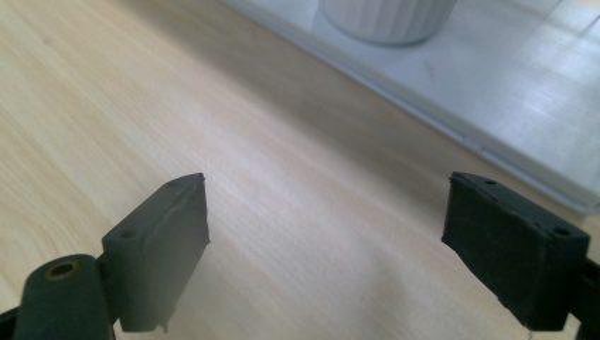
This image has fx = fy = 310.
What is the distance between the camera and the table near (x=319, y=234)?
Its depth is about 13.6 centimetres.
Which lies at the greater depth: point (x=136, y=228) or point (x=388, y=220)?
Farther: point (x=388, y=220)
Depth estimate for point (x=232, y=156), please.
The camera is 15.6 centimetres from point (x=232, y=156).
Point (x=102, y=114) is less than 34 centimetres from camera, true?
yes
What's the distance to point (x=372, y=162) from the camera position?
Roughly 15.6 centimetres from the viewpoint.
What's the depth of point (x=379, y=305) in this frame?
Maybe 12.2 centimetres.
